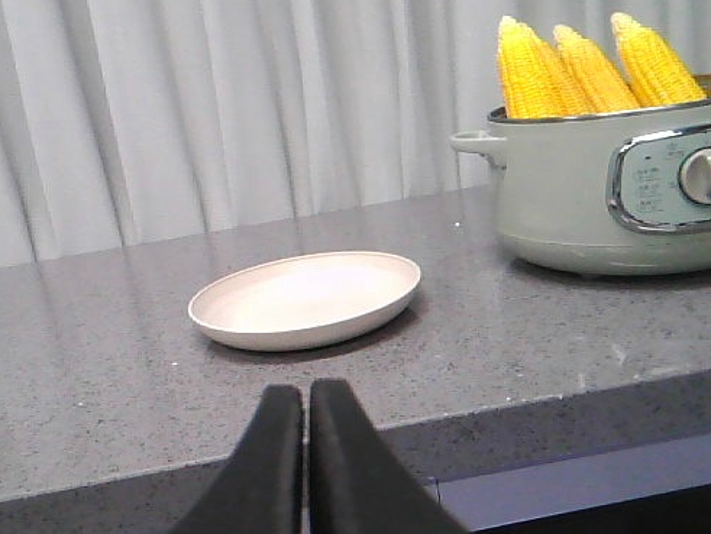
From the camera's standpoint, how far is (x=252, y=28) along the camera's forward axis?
3.172 feet

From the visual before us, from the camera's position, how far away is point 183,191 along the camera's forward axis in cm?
100.6

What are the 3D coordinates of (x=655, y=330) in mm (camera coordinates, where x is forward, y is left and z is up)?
(498, -199, -42)

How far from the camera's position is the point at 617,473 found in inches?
18.24

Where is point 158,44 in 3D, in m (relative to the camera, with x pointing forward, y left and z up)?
(0.955, 0.268, 0.304)

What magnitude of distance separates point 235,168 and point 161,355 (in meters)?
0.475

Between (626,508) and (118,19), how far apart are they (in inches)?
32.20

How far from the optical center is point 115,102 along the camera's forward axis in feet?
3.116

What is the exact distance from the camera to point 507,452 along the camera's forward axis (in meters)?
0.437

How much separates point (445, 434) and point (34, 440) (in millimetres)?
266

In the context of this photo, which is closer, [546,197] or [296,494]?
[296,494]

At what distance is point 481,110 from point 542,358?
0.619 meters

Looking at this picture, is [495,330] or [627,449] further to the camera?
[495,330]

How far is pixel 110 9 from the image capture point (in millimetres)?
920

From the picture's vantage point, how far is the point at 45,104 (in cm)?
94.1

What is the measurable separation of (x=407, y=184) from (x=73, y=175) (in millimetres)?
475

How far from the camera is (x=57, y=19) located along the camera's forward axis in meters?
0.921

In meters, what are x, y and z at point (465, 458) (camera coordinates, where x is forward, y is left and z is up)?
(0.433, -0.064, -0.113)

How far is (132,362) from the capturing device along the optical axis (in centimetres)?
57.0

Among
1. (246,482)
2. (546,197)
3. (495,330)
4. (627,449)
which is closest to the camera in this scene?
(246,482)

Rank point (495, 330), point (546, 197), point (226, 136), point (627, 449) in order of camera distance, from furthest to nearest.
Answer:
point (226, 136), point (546, 197), point (495, 330), point (627, 449)

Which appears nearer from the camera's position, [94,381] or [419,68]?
[94,381]

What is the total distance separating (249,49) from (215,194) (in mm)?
209
